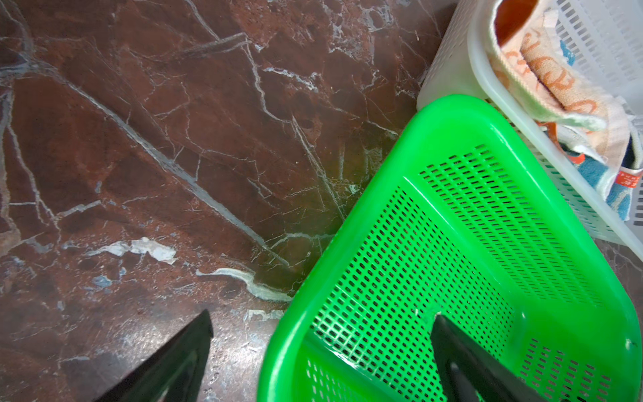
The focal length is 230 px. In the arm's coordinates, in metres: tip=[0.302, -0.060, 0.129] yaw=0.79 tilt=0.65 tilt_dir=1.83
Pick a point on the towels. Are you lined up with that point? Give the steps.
Towels: pixel (556, 90)
Where the gripper would land if lowered vertically: (298, 305)
Offset right in the picture ≈ 0.316 m
Offset up in the picture ≈ 0.183 m
Picture right, in the arm's axes = (cos(yaw), sin(yaw)) = (cos(0.79), sin(0.79)) = (0.704, 0.710)
Picture up, in the arm's axes = (-sin(yaw), cos(yaw)) = (-0.710, 0.704)
Move = offset right × picture right + offset up × picture up = 0.316 × (0.704, 0.710) + 0.183 × (-0.710, 0.704) = (0.093, 0.353) m
Target = tip + move = (0.302, -0.060) + (0.093, 0.353) = (0.395, 0.293) m
Distance to move = √(0.093² + 0.353²) = 0.365 m
Lined up (within 0.02 m)? 0.365 ≥ 0.02, so no
